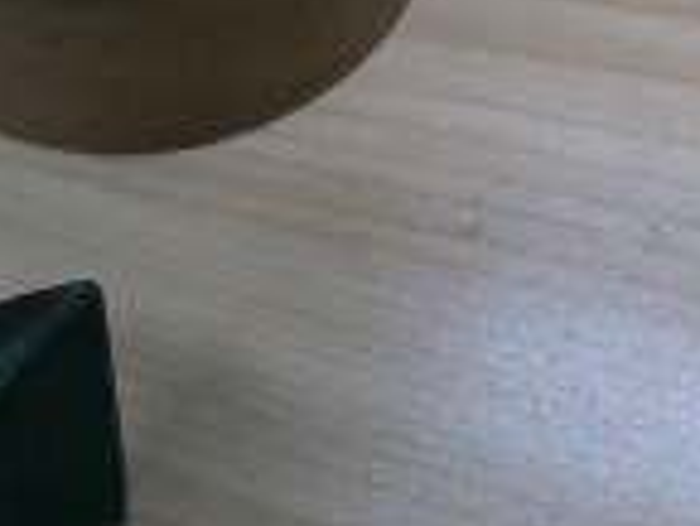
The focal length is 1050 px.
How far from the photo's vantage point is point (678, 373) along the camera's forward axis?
0.104m

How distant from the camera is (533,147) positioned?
119 mm

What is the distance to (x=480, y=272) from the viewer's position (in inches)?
4.40

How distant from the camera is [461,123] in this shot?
0.121 metres

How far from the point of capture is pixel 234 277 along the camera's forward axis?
4.50 inches

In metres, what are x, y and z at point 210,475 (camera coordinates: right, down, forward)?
(-0.013, 0.021, 0.104)

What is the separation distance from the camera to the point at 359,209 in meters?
0.117

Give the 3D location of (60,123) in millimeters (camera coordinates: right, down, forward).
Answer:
(-31, -15, 119)

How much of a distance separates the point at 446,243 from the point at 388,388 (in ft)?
0.059

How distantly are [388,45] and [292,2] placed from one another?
0.020 meters

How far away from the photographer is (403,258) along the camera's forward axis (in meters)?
0.113

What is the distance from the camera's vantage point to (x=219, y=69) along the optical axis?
11.3 cm

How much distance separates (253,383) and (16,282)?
29mm

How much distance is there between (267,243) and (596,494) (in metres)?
0.044

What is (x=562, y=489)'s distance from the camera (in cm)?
9.9

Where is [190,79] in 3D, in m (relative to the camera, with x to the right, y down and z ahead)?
(-0.016, -0.019, 0.113)

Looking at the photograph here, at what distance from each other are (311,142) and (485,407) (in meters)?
0.038
